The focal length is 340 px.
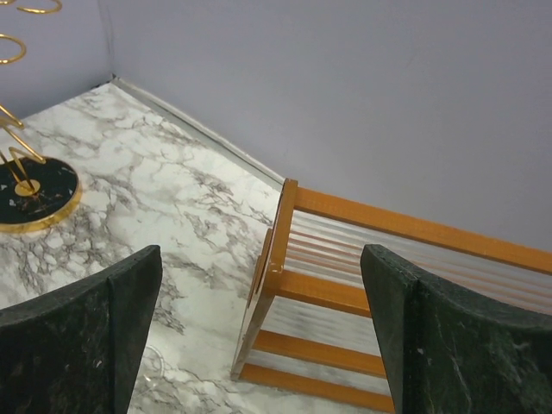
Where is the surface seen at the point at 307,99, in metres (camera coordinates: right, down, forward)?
(0.051, -0.188, 0.586)

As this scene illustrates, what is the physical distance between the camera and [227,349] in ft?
1.602

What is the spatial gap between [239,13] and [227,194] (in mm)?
318

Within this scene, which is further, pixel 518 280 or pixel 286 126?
pixel 286 126

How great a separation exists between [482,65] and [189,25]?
502 mm

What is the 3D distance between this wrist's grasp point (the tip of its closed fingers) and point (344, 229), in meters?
0.167

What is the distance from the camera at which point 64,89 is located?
2.529 ft

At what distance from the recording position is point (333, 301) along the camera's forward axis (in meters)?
0.244

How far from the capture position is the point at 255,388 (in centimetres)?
46.5

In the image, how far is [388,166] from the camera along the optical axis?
573 mm

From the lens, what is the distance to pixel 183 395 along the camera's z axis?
1.450 ft

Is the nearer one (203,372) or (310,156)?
(203,372)

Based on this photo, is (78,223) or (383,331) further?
(78,223)

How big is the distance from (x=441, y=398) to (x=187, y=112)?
31.29 inches

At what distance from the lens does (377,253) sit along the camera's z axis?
13.1 cm

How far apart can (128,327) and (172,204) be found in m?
0.536

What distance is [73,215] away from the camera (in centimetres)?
57.3

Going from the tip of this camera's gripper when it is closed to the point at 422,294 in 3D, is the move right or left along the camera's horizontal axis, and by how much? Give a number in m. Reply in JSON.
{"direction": "right", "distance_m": 0.046}

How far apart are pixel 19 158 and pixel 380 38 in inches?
25.17

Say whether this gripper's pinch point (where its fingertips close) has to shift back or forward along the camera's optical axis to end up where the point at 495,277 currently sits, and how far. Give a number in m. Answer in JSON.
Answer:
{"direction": "forward", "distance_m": 0.168}

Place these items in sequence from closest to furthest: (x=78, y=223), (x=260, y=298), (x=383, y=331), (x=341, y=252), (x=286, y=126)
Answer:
(x=383, y=331)
(x=260, y=298)
(x=341, y=252)
(x=78, y=223)
(x=286, y=126)

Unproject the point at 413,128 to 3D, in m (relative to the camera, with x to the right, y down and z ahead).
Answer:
(0.204, -0.121, 0.508)

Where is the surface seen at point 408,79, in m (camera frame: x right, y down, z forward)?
(0.183, -0.180, 0.471)

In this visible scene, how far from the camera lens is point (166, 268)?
1.792 ft

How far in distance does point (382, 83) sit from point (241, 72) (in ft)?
0.879

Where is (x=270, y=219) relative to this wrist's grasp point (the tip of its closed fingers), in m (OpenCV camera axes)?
(-0.007, 0.003, 0.502)

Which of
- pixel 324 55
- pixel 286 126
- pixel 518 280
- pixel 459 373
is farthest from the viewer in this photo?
pixel 286 126
